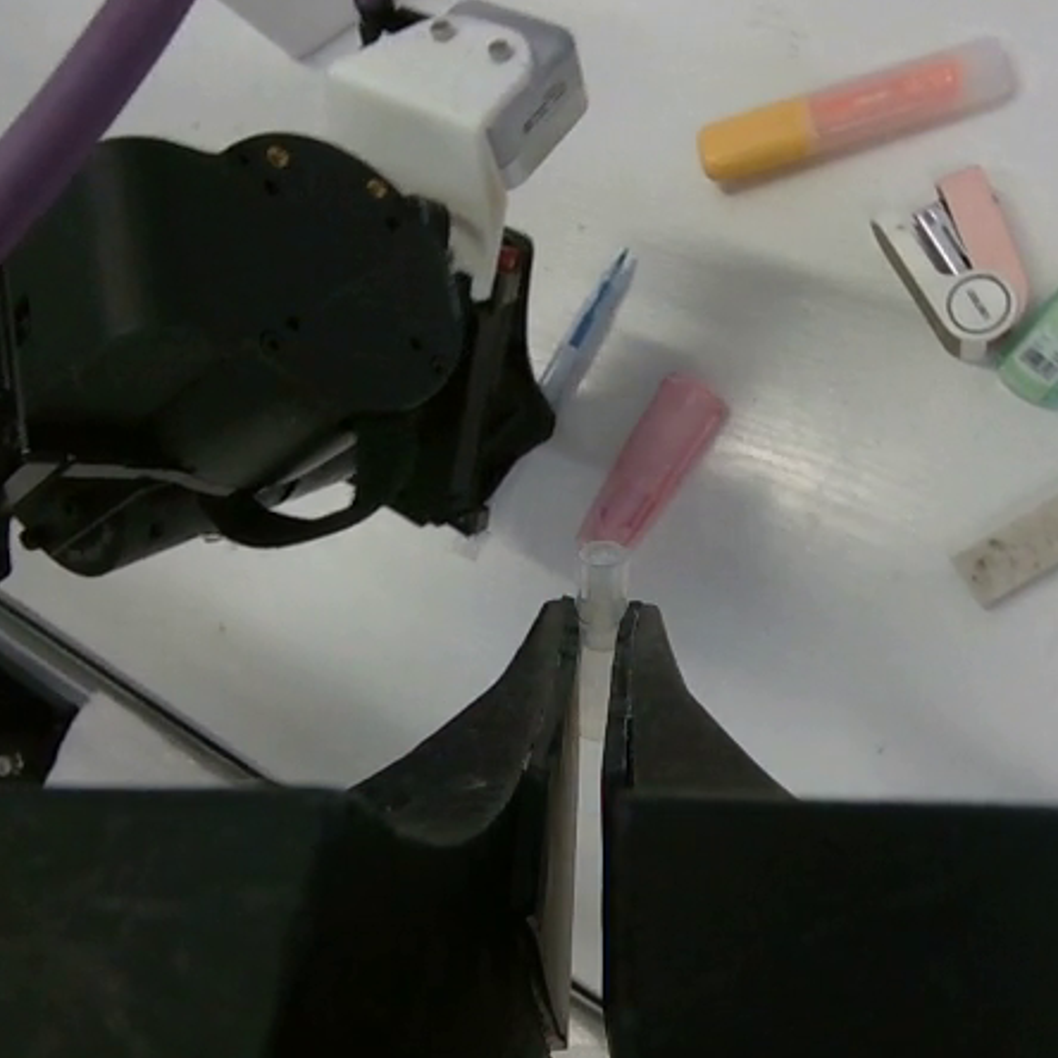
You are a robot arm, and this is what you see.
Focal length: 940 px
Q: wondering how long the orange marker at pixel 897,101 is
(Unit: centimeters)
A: roughly 12.1 centimeters
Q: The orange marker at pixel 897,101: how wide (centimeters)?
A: roughly 2.3 centimeters
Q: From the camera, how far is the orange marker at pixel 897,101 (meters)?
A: roughly 0.350 meters
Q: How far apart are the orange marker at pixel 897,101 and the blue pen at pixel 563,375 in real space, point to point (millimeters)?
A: roughly 168 millimeters
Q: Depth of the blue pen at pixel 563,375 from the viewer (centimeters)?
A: roughly 39.6 centimeters
